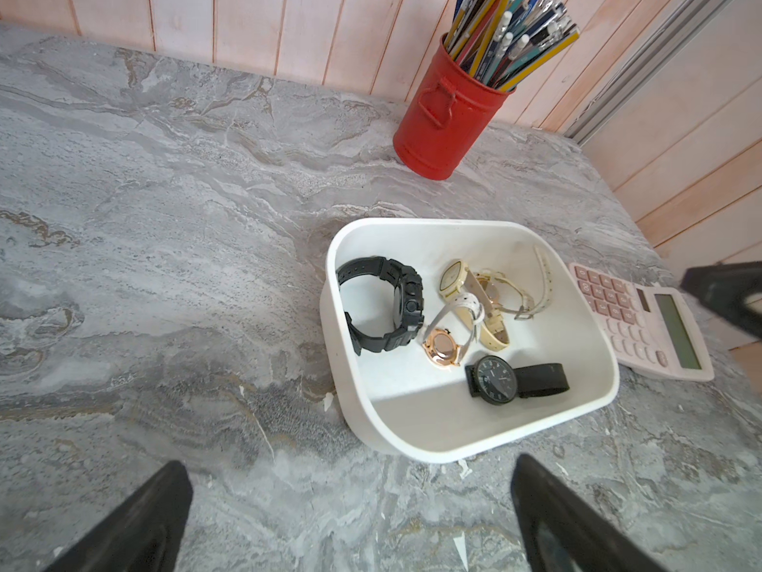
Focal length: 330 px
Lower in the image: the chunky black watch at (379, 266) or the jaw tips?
The jaw tips
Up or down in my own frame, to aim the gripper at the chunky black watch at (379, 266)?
down
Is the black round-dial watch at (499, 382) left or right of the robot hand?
right
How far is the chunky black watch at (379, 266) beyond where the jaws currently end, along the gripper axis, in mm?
196
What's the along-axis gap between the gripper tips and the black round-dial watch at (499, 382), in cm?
15.5
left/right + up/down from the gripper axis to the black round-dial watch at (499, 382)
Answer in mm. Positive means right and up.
(129, -109)
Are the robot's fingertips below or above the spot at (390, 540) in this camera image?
Above
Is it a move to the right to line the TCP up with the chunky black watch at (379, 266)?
Yes
